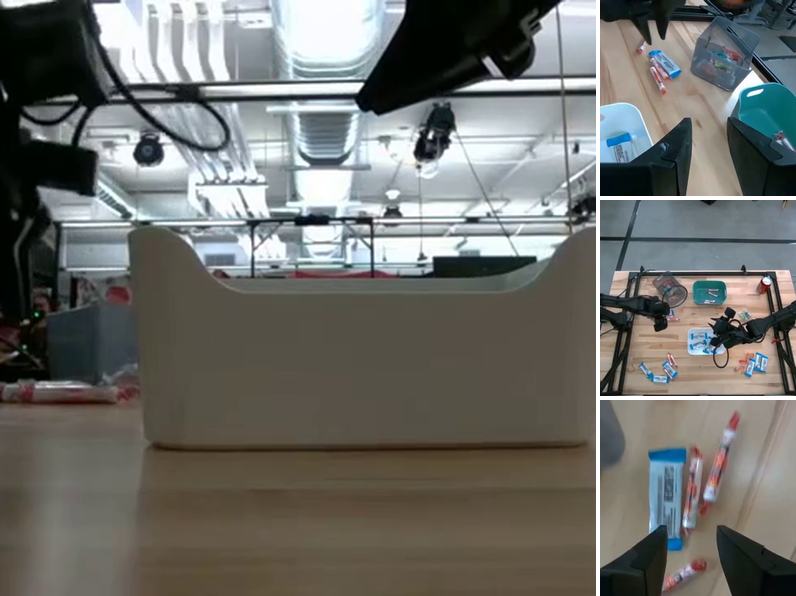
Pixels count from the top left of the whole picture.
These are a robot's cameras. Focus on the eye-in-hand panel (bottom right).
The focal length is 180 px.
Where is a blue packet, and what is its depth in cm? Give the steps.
Pixel: (666, 505)
Opposite edges: (649, 499), (681, 499)
Size in the image = 681 - 649 = 32 px
Actual size ~ 2.9 cm
Depth = focal length * actual size / size in the image = 180 * 2.9 / 32 = 16.3 cm
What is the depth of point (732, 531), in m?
0.096
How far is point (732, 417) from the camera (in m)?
0.153
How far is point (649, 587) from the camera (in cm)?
6.1
